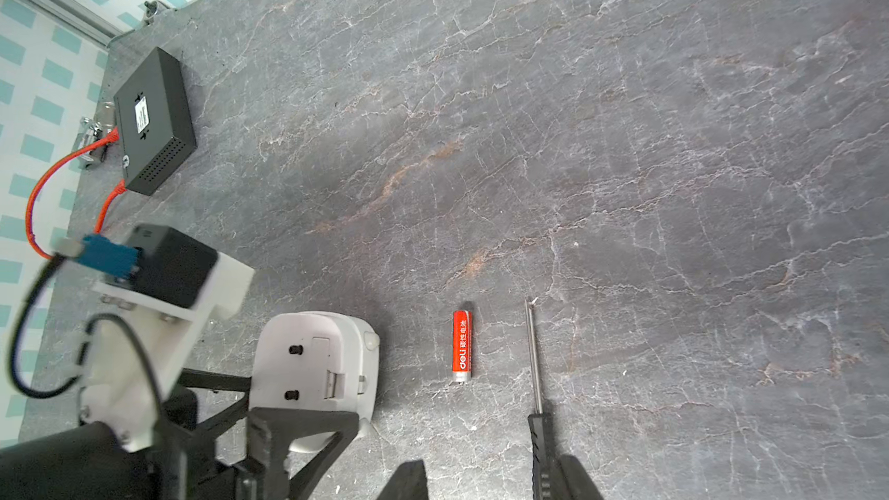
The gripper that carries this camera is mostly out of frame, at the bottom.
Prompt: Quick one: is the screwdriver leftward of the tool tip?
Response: no

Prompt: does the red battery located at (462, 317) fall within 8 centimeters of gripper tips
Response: no

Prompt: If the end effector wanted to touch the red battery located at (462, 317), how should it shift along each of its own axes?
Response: left: 2.1 centimeters, down: 4.4 centimeters, forward: 15.7 centimeters

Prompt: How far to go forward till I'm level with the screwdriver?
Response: 9.4 centimeters

